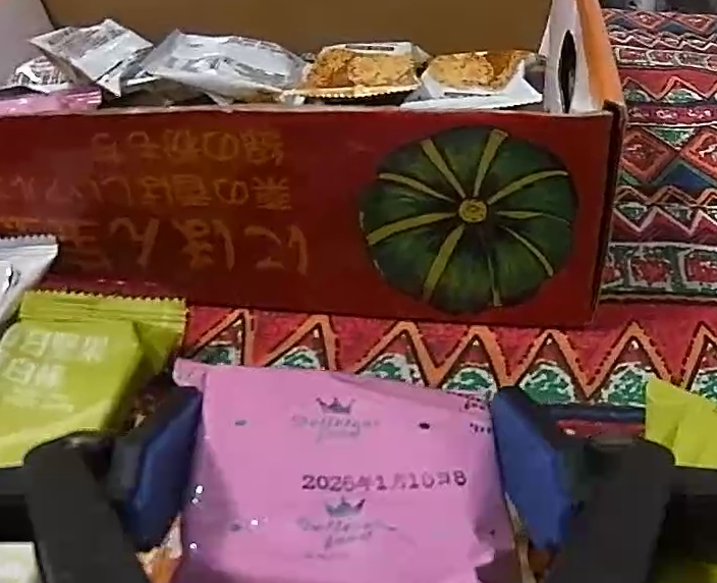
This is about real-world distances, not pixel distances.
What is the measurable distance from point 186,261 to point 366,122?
0.254 feet

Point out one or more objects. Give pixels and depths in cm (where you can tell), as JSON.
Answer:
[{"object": "red cardboard box", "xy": [196, 213], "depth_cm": 22.0}, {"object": "pink snack packet", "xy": [336, 497]}]

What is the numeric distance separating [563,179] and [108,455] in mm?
137

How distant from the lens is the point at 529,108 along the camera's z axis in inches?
12.51

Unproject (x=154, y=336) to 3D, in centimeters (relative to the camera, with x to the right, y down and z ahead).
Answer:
(-5.7, 1.3, 20.8)

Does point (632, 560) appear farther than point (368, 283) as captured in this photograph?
No

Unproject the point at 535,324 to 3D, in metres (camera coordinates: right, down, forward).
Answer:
(0.053, 0.010, 0.223)

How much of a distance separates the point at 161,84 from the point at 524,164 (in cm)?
23.8

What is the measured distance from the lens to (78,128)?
208 mm

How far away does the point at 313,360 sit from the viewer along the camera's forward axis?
0.220 meters

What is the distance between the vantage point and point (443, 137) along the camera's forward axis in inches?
7.45

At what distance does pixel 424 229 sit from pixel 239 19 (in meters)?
0.254

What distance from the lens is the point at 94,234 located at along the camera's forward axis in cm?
23.3

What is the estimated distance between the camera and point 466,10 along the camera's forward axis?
1.250ft

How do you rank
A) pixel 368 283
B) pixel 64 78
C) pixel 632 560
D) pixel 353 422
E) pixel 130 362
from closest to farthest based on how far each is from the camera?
pixel 632 560
pixel 353 422
pixel 130 362
pixel 368 283
pixel 64 78

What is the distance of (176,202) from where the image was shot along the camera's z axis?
0.717 ft

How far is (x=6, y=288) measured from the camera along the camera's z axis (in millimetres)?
226

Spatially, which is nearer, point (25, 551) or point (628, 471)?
point (628, 471)
